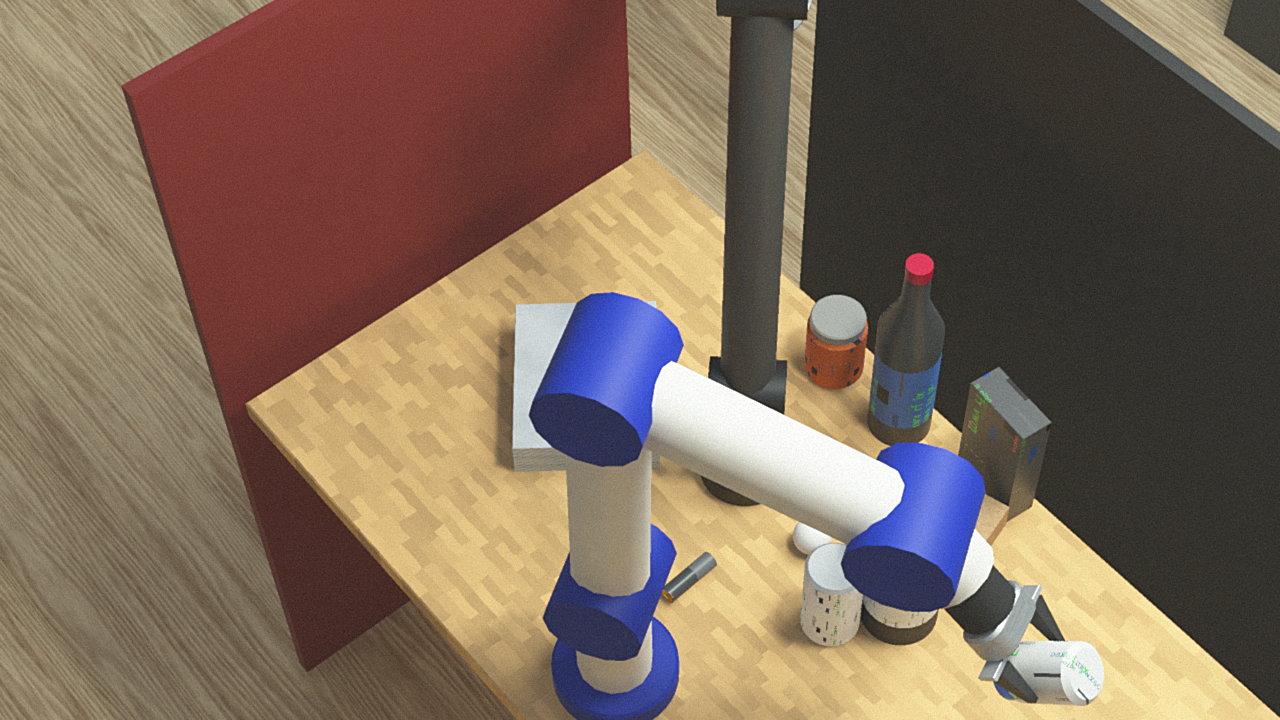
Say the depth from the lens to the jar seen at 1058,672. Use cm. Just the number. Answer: 206
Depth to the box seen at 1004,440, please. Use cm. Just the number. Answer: 242
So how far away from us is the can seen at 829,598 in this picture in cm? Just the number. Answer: 235
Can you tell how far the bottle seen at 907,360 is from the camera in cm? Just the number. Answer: 245
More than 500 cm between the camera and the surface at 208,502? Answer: No.
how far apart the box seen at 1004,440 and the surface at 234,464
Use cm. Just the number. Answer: 150
